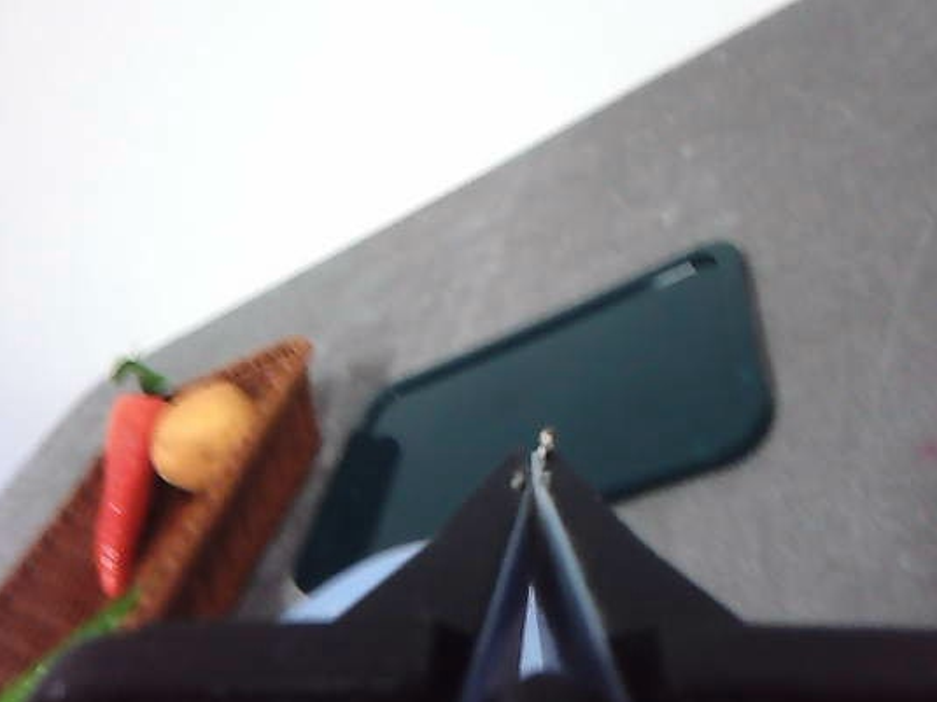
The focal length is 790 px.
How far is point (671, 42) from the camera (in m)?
0.694
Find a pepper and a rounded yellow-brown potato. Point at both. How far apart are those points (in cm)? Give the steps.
Pepper: pixel (111, 613), depth ≈ 46.3 cm
Rounded yellow-brown potato: pixel (209, 421), depth ≈ 50.9 cm
Offset in the image plane ≈ 11.3 cm
Depth offset = 50.9 - 46.3 = 4.6 cm
Straight-line distance = √(offset in the image plane² + depth offset²) = √(11.3² + 4.6²) = 12.2 cm
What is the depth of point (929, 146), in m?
0.412
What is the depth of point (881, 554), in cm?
25.8
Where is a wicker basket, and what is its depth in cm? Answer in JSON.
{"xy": [205, 540], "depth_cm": 41.2}
